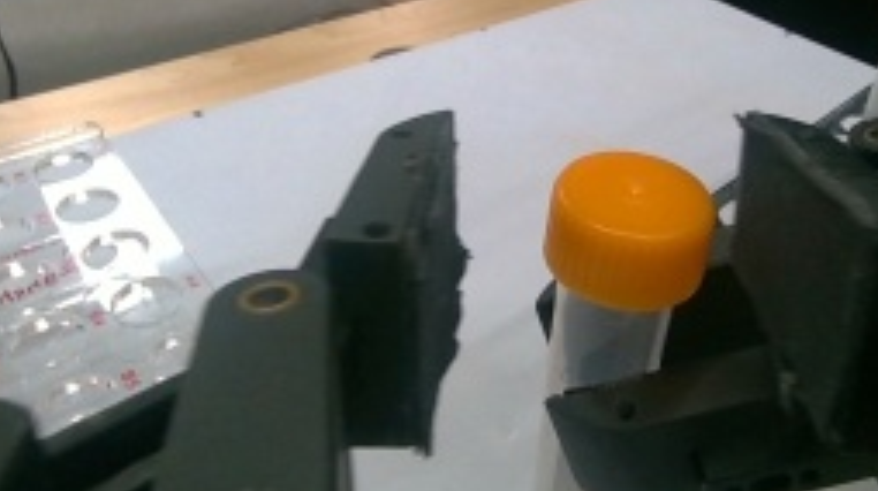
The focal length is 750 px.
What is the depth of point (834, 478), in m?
0.108
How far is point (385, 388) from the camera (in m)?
0.081
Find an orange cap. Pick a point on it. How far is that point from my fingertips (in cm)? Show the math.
Where the fingertips would meet: at (587, 175), depth ≈ 11.2 cm
Orange cap: at (630, 219), depth ≈ 9.3 cm
Forward = object depth - fingertip depth = 9.3 - 11.2 = -1.9 cm
Right of the fingertips ≈ 0.4 cm
Down from the fingertips ≈ 0.5 cm
Total distance = √(forward² + right² + down²) = √((-1.9)² + 0.4² + 0.5²) = 2.0 cm
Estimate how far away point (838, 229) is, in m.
0.076
